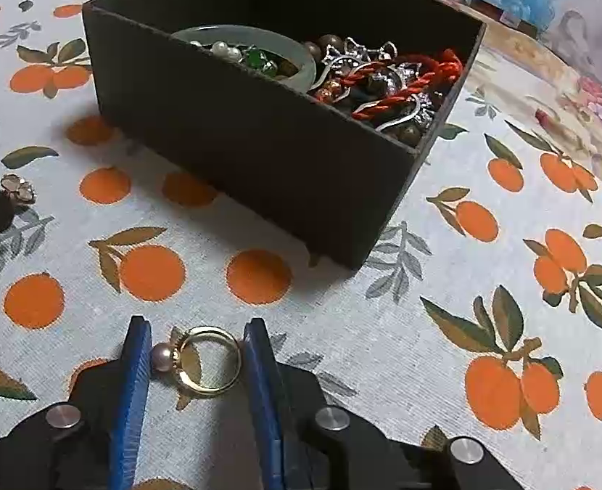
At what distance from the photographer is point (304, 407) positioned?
0.293 ft

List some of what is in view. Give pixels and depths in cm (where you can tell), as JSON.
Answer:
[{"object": "earring", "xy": [19, 189]}, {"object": "pearl", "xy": [204, 361], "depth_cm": 12.6}]

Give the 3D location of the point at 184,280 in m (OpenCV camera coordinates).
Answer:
(-0.037, 0.012, 0.140)

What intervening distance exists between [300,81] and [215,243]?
2.88 inches

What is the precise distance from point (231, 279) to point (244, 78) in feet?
0.21

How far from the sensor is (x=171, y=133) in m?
0.15

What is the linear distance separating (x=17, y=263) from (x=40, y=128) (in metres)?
0.07

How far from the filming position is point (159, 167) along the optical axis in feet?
0.55

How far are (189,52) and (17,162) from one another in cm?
9.1

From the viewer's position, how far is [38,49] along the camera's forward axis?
0.664 ft

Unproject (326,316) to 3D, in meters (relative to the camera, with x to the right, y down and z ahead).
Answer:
(0.008, 0.023, 0.143)

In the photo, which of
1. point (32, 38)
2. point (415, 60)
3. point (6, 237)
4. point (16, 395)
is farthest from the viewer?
point (32, 38)

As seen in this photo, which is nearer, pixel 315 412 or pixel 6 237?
pixel 315 412

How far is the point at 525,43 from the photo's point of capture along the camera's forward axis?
1.07m

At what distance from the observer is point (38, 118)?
17.0cm

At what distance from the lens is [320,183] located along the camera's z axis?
5.26 inches

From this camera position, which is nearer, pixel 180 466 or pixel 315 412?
pixel 315 412

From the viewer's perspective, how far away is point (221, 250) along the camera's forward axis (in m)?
0.15
